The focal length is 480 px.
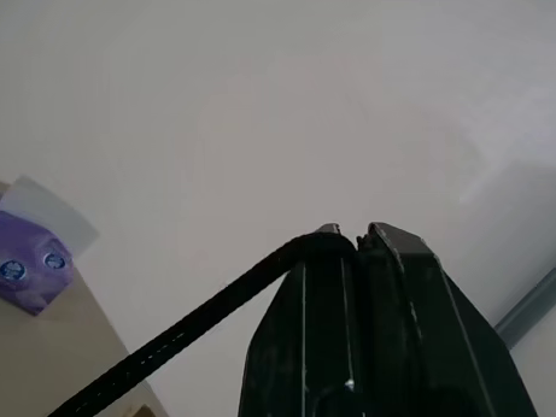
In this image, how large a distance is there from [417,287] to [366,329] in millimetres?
10

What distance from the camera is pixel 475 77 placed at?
2.478 ft

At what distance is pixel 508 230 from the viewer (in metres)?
0.72

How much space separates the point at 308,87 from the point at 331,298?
0.74 metres

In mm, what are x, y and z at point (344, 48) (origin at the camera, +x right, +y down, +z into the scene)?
(112, -268, 783)

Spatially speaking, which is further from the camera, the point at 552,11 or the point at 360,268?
the point at 552,11

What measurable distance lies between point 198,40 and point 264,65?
12.6 centimetres

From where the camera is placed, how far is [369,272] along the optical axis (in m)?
0.08

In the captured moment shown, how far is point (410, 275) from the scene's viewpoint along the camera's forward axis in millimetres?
71

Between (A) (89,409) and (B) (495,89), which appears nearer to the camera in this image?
(A) (89,409)

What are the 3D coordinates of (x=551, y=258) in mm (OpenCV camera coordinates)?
(414, 76, 700)

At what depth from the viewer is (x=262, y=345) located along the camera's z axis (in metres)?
0.07

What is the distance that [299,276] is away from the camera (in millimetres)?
77

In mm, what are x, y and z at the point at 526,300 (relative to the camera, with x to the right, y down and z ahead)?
(367, 136, 688)

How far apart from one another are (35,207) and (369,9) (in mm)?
594

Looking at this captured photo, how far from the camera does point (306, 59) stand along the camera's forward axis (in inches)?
31.03

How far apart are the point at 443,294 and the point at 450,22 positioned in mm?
817

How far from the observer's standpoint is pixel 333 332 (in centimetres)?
6.6

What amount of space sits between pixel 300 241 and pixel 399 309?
0.078ft

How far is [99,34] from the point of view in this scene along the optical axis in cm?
84.6
